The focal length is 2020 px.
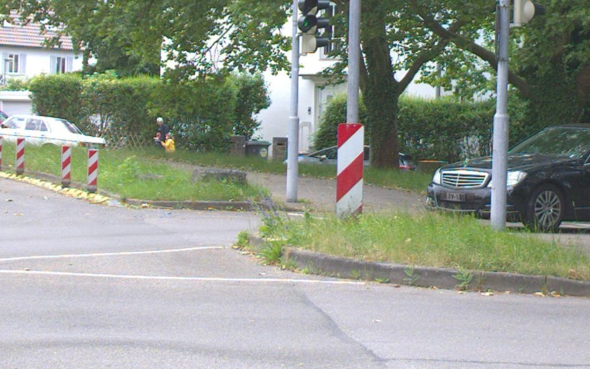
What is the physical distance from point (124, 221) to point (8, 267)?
6.74 metres

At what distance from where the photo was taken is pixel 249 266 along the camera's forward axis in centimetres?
1807

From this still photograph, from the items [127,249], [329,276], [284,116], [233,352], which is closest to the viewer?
[233,352]

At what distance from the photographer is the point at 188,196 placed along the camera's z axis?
28.2 meters

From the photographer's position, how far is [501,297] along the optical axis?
51.5ft

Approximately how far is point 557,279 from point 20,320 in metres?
4.59

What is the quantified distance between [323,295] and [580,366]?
4225mm

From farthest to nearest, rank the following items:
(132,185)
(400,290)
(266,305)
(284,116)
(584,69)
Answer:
(284,116) > (584,69) > (132,185) > (400,290) > (266,305)

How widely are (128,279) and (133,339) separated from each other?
4.05 m

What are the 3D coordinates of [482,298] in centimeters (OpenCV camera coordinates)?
(145, 88, 1564)

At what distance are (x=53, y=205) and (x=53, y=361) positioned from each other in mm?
16454

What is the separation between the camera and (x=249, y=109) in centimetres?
6692

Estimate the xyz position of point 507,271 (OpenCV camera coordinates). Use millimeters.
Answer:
(1702, 691, 16177)

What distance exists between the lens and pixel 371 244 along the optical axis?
56.0 ft

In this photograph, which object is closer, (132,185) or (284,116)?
(132,185)

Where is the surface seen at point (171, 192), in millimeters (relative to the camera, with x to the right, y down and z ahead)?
(-1739, 110, 28344)

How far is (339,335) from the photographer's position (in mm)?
12922

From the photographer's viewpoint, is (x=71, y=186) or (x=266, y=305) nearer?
(x=266, y=305)

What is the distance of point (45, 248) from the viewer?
19.9 m

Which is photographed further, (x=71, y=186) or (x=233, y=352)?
(x=71, y=186)

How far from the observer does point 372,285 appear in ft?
53.7

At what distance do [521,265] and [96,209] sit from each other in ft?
37.3

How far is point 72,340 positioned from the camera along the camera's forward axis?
12493mm
